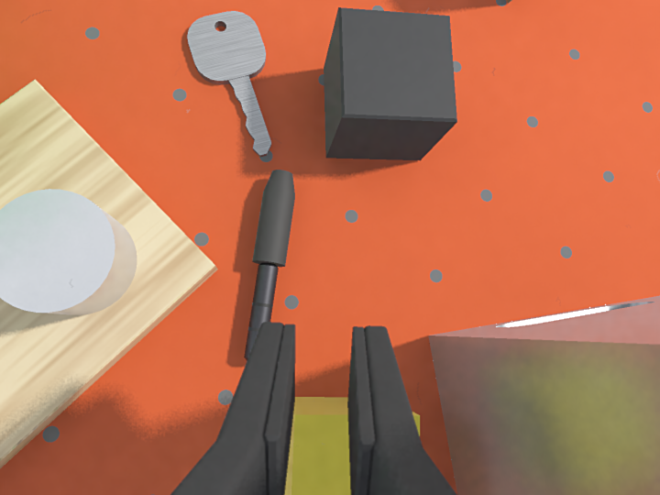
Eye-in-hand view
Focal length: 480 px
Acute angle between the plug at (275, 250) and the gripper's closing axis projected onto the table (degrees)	85
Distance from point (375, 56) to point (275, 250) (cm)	6.3
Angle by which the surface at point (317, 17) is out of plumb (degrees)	90
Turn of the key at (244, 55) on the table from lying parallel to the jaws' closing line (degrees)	69
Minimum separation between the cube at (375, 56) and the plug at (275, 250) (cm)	1.4
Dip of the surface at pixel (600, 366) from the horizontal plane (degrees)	90
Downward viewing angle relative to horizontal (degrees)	77
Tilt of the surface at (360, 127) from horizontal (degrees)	90
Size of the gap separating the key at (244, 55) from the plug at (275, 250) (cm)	0.8
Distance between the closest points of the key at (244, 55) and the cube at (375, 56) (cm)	1.8
